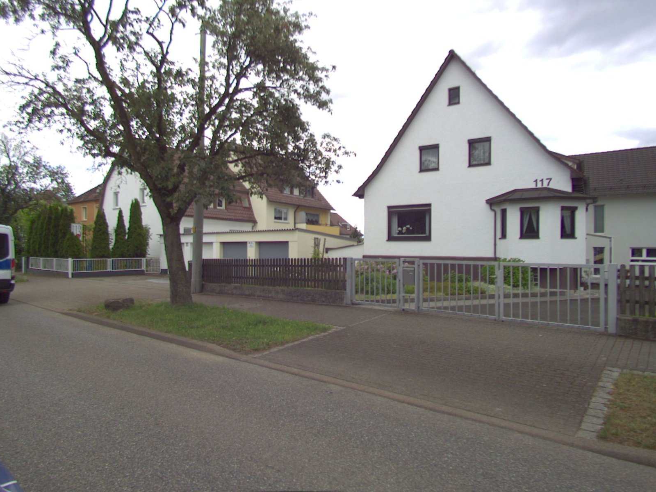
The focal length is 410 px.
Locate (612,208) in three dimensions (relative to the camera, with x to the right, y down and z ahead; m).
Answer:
(19.62, -2.54, 29.74)

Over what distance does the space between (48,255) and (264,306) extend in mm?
21539

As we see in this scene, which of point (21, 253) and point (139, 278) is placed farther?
point (139, 278)

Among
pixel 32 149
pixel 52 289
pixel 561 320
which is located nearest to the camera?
pixel 561 320

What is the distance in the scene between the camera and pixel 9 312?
1071 centimetres

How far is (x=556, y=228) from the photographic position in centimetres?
1588

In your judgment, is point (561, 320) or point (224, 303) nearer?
point (561, 320)

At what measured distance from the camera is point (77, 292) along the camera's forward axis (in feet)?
50.9

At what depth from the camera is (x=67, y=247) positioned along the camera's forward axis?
22664 mm

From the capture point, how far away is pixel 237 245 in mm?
22600

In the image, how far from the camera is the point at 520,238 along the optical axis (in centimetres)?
1639

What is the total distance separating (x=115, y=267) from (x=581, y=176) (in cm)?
2467

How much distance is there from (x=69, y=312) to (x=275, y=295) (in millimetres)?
5582

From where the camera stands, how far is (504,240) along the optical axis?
16.9 m

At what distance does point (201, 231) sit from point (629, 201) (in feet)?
95.8

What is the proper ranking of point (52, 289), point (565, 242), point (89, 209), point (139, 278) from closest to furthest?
point (565, 242) < point (52, 289) < point (139, 278) < point (89, 209)

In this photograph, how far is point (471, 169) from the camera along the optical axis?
1766 centimetres

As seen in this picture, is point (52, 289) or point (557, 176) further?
point (52, 289)

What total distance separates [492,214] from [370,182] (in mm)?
5673

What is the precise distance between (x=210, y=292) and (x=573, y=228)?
13649 mm

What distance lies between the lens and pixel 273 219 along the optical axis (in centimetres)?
3701

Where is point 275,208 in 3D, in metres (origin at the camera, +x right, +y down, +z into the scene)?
(-4.85, -3.37, 37.31)

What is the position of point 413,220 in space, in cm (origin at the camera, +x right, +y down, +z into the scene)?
(457, -135, 2236)
